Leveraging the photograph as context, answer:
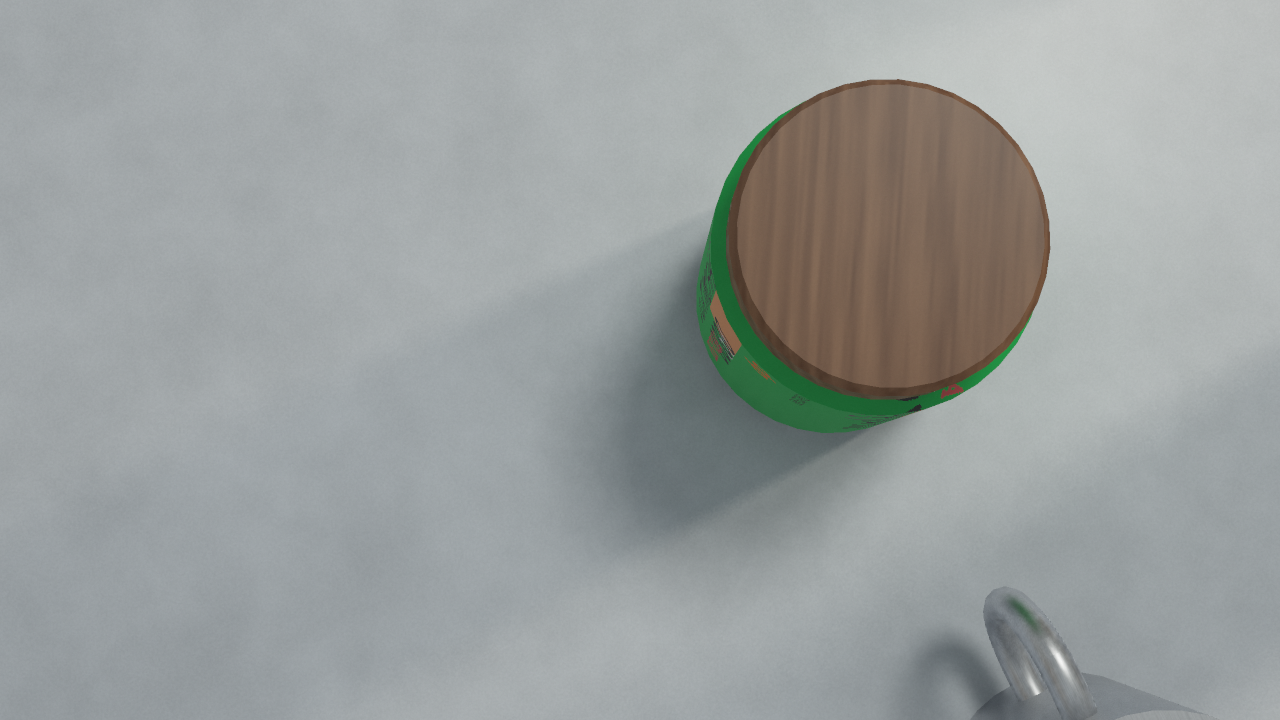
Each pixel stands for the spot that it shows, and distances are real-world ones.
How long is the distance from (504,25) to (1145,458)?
0.840ft

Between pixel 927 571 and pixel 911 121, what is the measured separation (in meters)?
0.169

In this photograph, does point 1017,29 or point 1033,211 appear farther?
point 1017,29

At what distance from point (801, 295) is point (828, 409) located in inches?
1.51

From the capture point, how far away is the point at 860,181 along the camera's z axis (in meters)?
0.359

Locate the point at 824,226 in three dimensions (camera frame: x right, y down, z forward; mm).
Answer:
(46, -33, 357)

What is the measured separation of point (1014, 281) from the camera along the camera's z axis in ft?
1.168

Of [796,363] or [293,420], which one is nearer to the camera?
[796,363]

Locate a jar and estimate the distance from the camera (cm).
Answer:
(871, 256), 35.7 cm

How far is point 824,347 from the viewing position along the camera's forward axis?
35.4cm

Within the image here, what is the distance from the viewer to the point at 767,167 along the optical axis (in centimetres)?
35.9

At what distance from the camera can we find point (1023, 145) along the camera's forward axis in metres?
0.481

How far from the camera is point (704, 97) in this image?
1.583 ft

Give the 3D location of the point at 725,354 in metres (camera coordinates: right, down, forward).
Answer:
(0.025, -0.002, 0.421)

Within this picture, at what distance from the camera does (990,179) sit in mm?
359

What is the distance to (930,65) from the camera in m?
0.484

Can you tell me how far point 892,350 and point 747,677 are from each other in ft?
0.504
